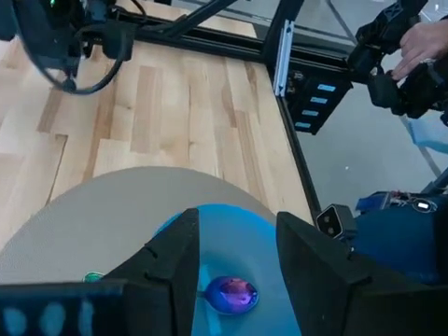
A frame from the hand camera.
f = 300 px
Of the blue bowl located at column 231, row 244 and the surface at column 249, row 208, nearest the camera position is the blue bowl located at column 231, row 244.
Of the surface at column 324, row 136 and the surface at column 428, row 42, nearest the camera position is the surface at column 428, row 42.
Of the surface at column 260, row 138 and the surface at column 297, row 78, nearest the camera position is the surface at column 260, row 138.
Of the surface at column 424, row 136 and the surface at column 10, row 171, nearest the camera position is the surface at column 10, row 171.
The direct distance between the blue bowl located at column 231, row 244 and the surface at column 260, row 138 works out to 23 cm.
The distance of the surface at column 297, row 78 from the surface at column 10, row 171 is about 61 cm.
